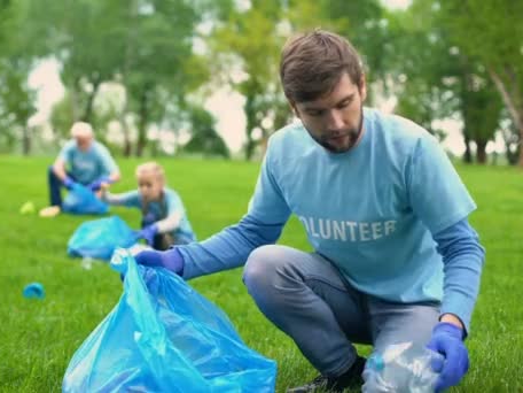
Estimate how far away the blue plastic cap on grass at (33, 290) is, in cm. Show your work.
Opposite edges: (22, 290), (44, 290)
True size: about 13.2 cm
Apparent size = 44 - 22 = 22 px
Focal length: about 790 px
Depth = focal length * true size / apparent size = 790 * 13.2 / 22 = 474.0 cm
